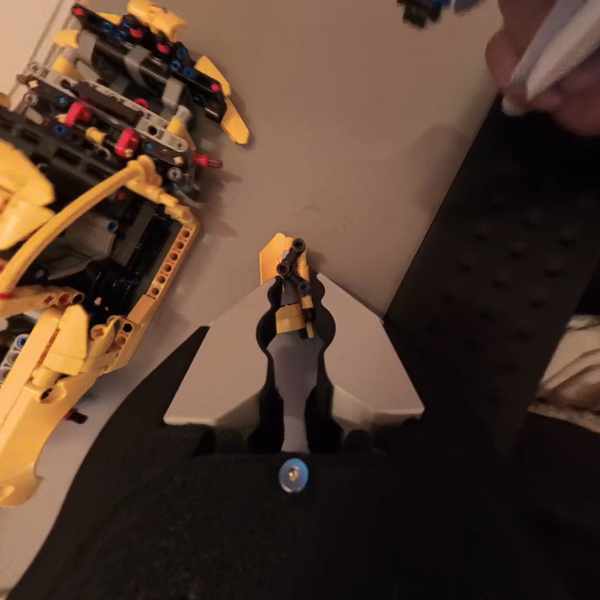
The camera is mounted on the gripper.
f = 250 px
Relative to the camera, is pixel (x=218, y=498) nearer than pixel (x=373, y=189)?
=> yes
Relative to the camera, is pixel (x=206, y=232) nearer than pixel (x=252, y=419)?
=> no
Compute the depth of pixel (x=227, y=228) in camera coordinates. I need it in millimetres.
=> approximately 166 millimetres
